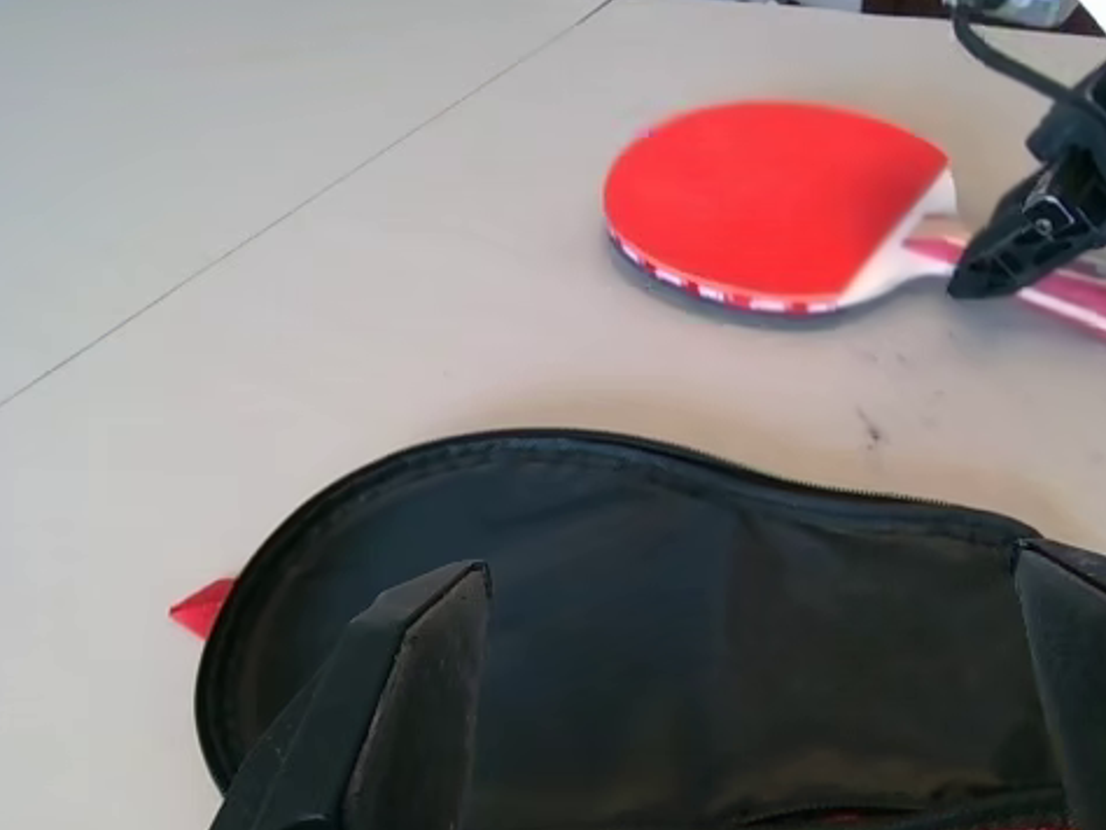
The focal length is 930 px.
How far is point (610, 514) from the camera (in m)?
0.31
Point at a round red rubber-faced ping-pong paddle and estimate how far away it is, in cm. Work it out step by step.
Pixel: (775, 208)
Opposite edges: (605, 209), (955, 209)
Size in pixels = 955 − 605 = 350 px
Physical size ≈ 16.1 cm
Distance from the camera = focal length × physical size ÷ size in pixels = 930 × 16.1 ÷ 350 = 42.8 cm
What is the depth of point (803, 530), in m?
0.30
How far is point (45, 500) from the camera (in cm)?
32.6
